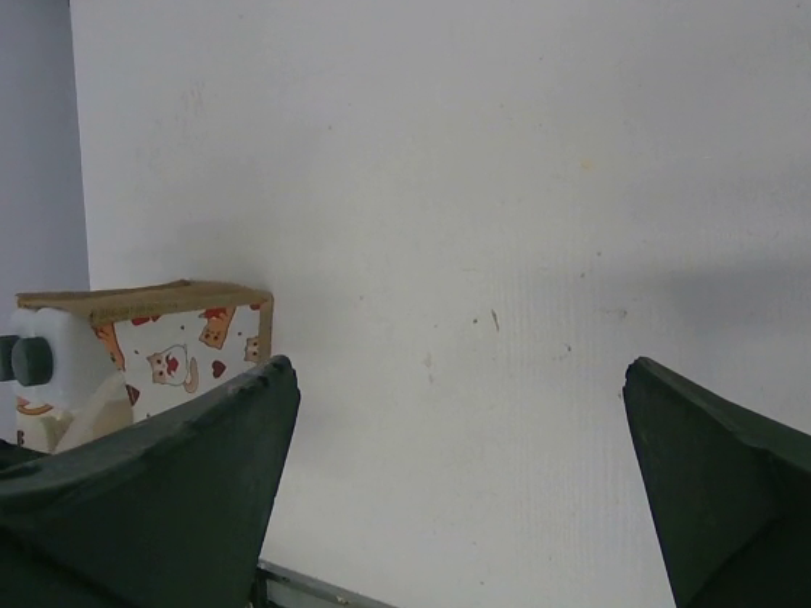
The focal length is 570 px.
1. Is the target, the white bottle, left or right of where the fingers are?
left
2. What's the approach-axis offset to the white bottle from the fingertips?
129 millimetres
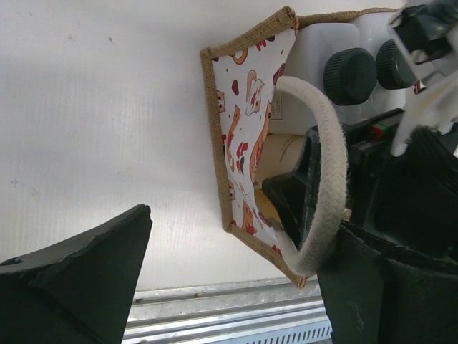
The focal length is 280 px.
3. Is the target, the cream bottle located at (283, 152), left or right of where the fingers are?
right
4. What's the approach-axis offset to the cream bottle located at (283, 152) from the fingertips?
84 millimetres
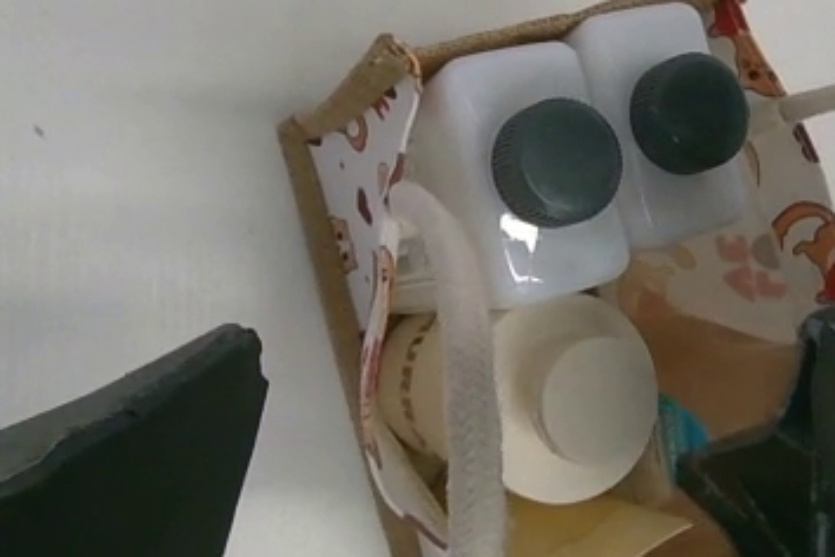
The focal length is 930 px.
5. Is the target, the white loop handle located at (470, 437), left or right of where the fingers are?
left
6. What's the approach-axis offset to the stout cream bottle located at (574, 400) from the fingertips?
58 millimetres
